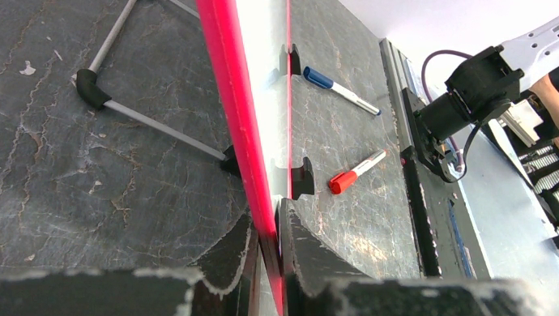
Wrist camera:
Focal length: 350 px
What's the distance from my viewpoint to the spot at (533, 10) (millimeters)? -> 737 mm.
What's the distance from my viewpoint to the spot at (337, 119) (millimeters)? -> 406 mm.
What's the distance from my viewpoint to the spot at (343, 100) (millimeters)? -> 444 mm.
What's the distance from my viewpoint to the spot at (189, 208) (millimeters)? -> 210 mm.
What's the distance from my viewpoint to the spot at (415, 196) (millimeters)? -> 436 mm.
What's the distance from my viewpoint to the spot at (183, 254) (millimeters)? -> 191 mm.
